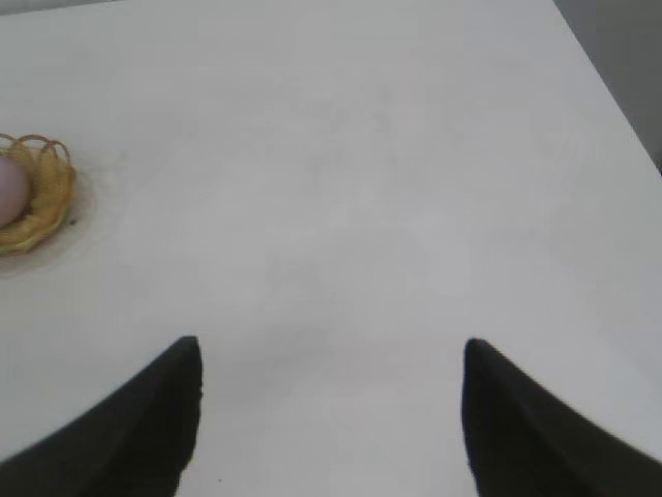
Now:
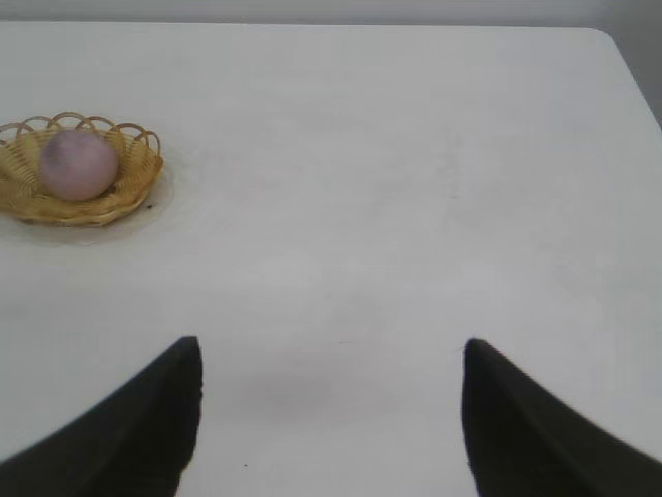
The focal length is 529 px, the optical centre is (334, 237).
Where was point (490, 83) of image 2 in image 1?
[408, 27]
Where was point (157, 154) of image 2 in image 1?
[68, 164]
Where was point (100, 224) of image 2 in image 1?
[23, 250]
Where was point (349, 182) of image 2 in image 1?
[279, 159]
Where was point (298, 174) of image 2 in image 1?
[225, 159]
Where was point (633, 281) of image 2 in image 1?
[572, 213]
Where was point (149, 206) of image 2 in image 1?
[72, 222]
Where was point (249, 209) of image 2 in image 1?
[180, 206]
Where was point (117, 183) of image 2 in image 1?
[32, 202]
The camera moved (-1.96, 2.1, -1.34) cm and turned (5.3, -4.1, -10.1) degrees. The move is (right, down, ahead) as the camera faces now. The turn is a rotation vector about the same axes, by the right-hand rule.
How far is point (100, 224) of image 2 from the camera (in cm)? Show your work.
In image 1: (23, 250)
Lens distortion: small
Without the rotation = (23, 250) rotated by (-5.3, 4.1, 10.1) degrees = (70, 248)
Shift in x = 70 - 100 = -30 px
Pixels from centre = 70 - 334 = -264 px
Depth = (focal length × move right - pixels from centre × move ahead) / shift = (529 × (-1.96) - (-264) × (-1.34)) / (-30) = (-1036.84 - 353.76) / (-30) = -1390.6 / (-30) = 46.4 cm
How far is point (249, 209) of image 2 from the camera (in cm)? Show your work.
In image 1: (180, 206)
Lens distortion: small
Without the rotation = (180, 206) rotated by (-5.3, 4.1, 10.1) degrees = (224, 232)
Shift in x = 224 - 249 = -25 px
Pixels from centre = 224 - 334 = -110 px
Depth = (focal length × move right - pixels from centre × move ahead) / shift = (529 × (-1.96) - (-110) × (-1.34)) / (-25) = (-1036.84 - 147.4) / (-25) = -1184.24 / (-25) = 47.4 cm
